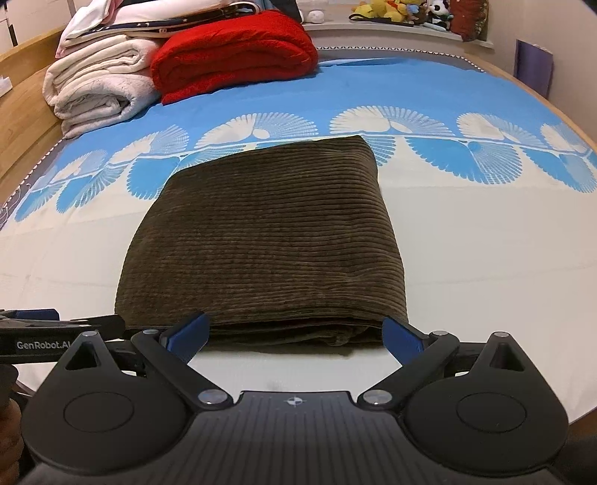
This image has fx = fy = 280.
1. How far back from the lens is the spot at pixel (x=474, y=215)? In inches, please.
Around 13 in.
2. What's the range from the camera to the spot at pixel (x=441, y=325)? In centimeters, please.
Around 25 cm.
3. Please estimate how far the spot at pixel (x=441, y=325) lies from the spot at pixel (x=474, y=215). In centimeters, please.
Around 19 cm.
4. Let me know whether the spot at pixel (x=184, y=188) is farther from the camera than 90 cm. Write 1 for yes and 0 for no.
0
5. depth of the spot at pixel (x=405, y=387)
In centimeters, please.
Around 6 cm.
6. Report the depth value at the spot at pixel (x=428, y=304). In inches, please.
Around 11 in.
